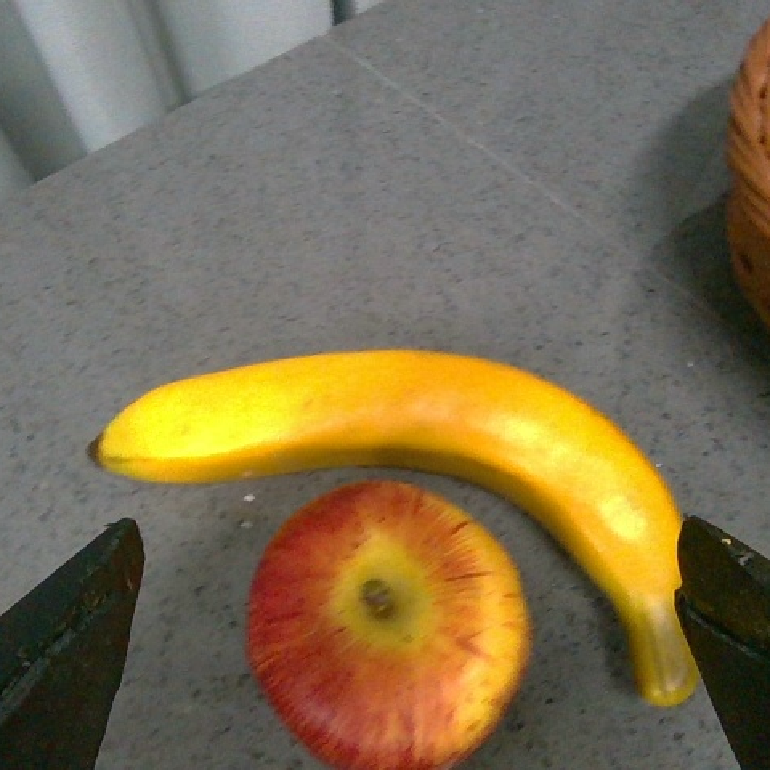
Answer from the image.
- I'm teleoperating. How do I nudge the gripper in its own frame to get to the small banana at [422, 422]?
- 0.6 inches right / 1.3 inches down / 3.3 inches forward.
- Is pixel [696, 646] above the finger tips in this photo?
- No.
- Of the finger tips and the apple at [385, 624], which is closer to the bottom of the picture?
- The apple at [385, 624].
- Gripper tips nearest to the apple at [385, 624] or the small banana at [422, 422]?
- The apple.
